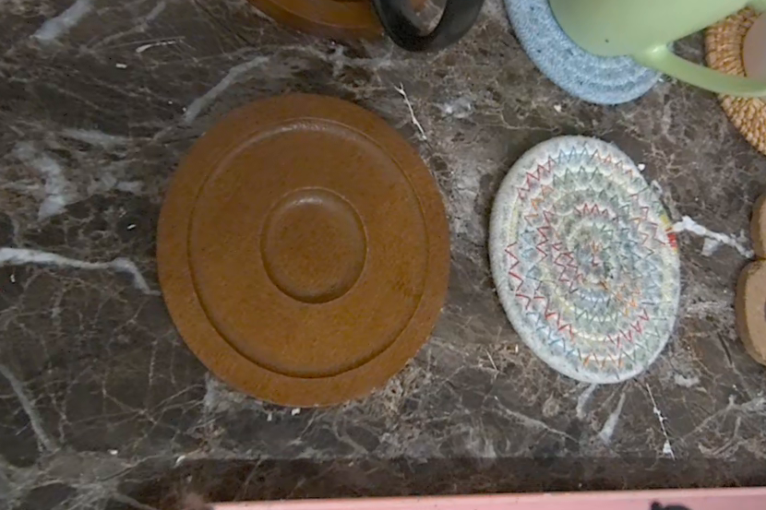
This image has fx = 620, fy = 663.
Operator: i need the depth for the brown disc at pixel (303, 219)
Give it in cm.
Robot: 23.4
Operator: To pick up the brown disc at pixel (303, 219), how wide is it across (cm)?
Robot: 10.7
